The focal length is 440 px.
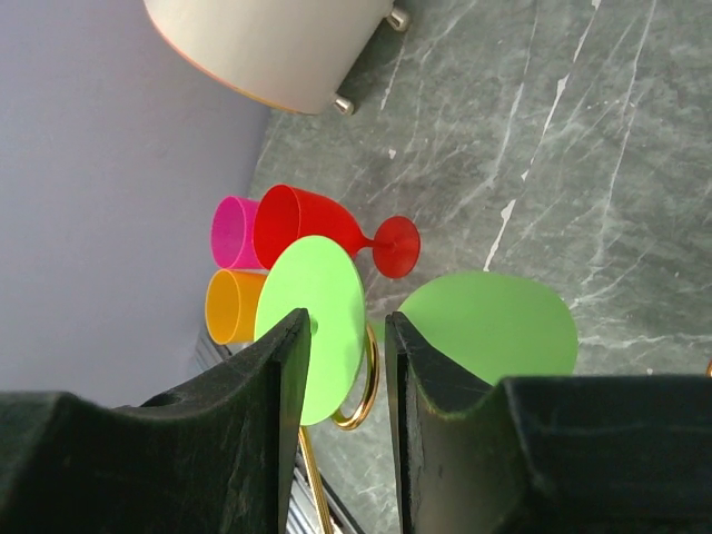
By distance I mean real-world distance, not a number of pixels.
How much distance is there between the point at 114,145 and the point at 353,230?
1.506ft

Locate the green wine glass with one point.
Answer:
(488,328)

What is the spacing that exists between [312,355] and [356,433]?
0.424 metres

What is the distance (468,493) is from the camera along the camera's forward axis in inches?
2.18

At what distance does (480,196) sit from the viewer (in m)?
0.444

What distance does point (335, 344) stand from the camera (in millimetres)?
159

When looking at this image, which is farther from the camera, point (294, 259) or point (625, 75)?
point (625, 75)

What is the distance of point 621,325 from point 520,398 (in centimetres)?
36.0

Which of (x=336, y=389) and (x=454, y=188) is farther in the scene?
(x=454, y=188)

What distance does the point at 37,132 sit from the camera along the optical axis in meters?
0.602

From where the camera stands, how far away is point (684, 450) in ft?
0.100

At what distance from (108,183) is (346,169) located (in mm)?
386

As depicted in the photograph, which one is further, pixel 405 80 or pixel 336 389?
pixel 405 80

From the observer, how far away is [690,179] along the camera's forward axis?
315 mm

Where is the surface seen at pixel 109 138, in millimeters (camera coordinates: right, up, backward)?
(-386, 190, -657)

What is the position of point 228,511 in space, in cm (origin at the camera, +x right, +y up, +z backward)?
(-2.3, -4.1, -7.2)

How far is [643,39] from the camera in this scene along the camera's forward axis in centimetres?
34.3

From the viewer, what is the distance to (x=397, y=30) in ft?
1.777
